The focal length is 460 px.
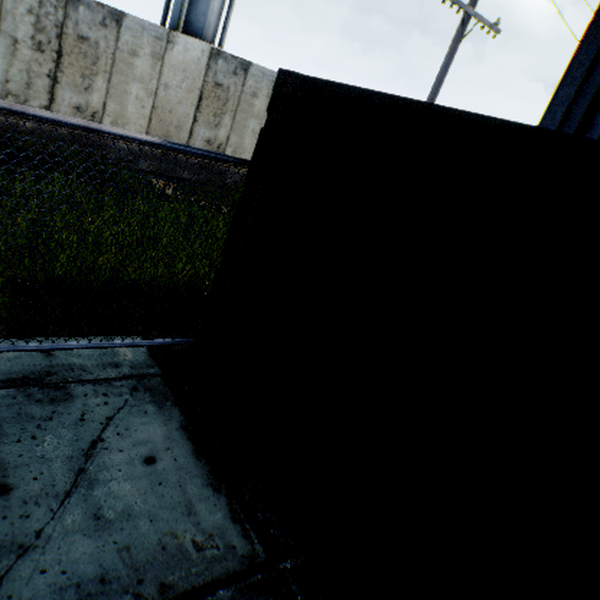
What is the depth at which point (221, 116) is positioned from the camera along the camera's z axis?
12680 millimetres

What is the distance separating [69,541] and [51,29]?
10.7 metres

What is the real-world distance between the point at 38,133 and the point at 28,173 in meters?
3.72

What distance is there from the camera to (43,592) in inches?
97.2

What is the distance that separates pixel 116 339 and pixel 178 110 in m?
9.17

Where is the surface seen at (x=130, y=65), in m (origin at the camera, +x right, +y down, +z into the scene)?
(-4.24, -5.81, 10.57)

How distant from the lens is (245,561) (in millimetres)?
3128

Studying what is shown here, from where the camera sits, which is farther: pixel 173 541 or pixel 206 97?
pixel 206 97

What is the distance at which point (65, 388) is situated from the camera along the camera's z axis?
3817 mm

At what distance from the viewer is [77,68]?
991 centimetres

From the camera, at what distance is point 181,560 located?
2948 mm

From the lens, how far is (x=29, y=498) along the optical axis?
9.42 feet

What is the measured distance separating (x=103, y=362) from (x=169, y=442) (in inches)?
44.5

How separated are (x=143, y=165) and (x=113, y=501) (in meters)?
10.7

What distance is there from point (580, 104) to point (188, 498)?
6432mm

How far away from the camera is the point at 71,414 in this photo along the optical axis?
3.60 meters

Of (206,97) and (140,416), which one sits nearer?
(140,416)

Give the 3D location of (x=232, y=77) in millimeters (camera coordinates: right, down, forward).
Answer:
(-1936, -6257, 12297)

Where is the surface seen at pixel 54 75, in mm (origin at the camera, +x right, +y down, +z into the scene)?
(-5727, -5199, 9708)

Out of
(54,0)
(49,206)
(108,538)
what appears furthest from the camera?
(54,0)

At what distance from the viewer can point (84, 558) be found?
270 centimetres

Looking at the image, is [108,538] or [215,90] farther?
[215,90]

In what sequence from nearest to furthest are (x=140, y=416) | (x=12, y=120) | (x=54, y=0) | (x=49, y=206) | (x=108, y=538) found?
(x=108, y=538), (x=140, y=416), (x=49, y=206), (x=54, y=0), (x=12, y=120)
